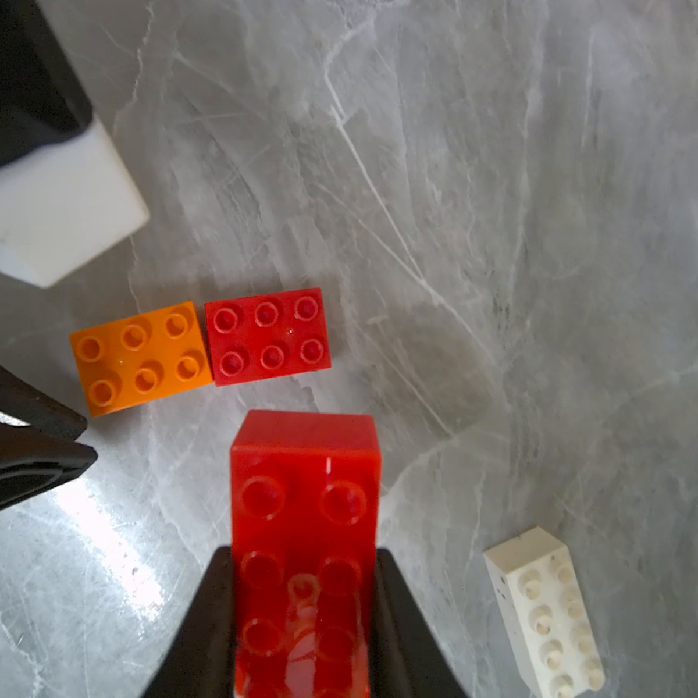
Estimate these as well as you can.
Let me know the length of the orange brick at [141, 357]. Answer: 1.9 inches
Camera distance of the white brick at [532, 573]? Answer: 6.9 inches
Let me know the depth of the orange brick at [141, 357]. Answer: 6.0 inches
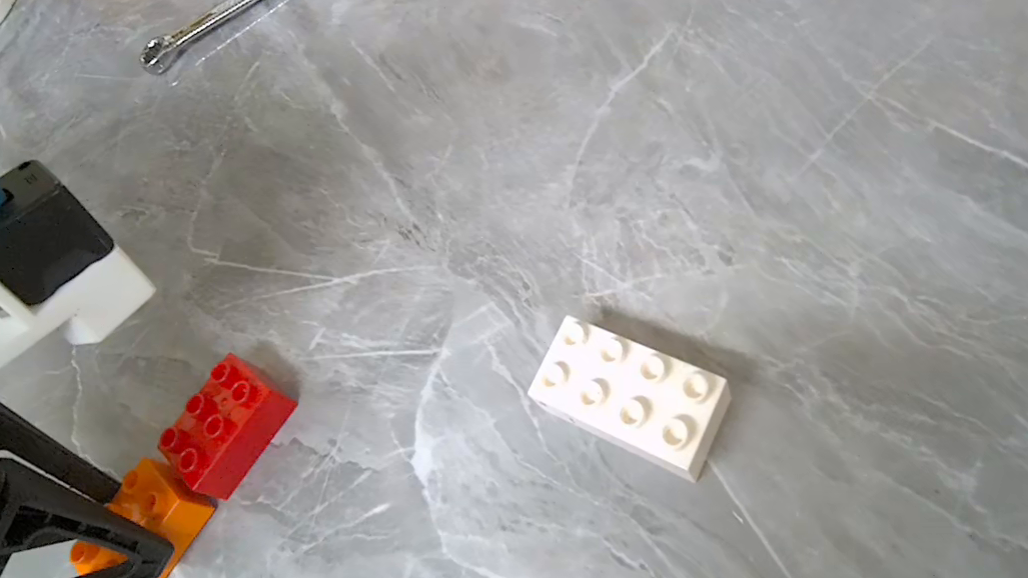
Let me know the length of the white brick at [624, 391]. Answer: 2.6 inches
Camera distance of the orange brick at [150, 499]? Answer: 11.0 inches
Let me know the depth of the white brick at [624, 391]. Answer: 9.2 inches
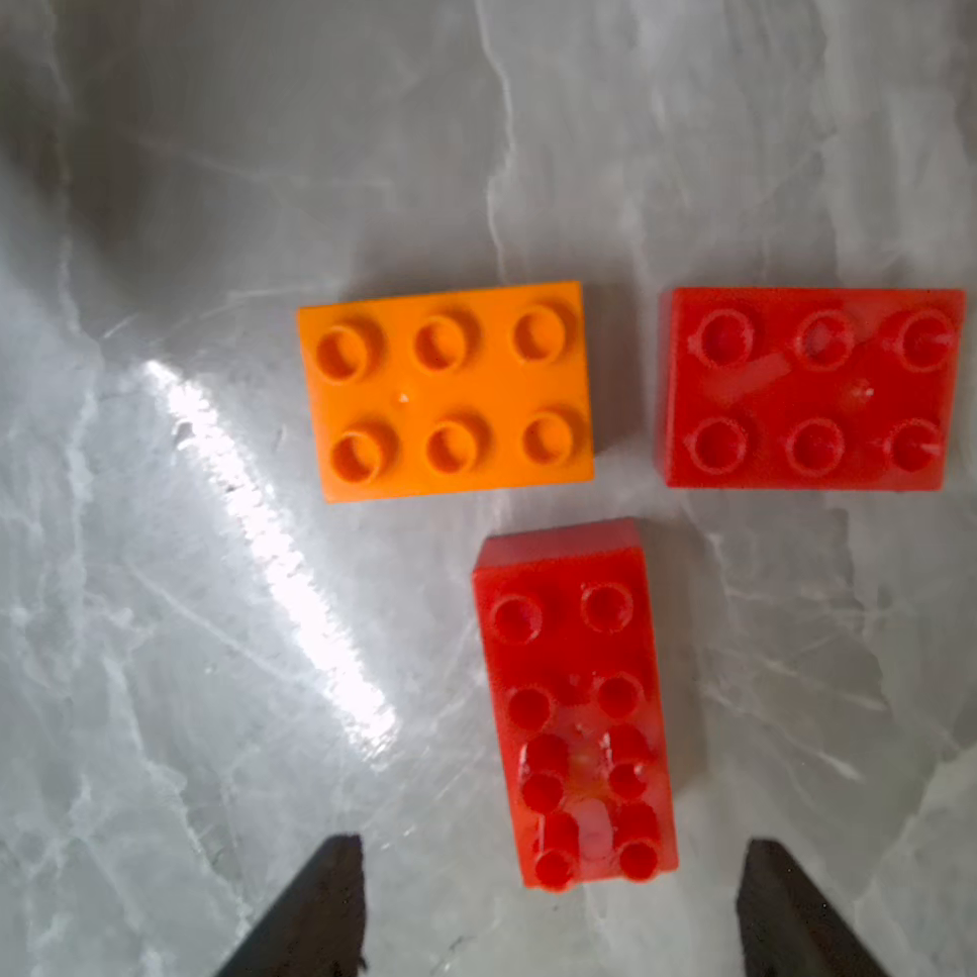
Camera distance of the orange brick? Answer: 4.5 inches
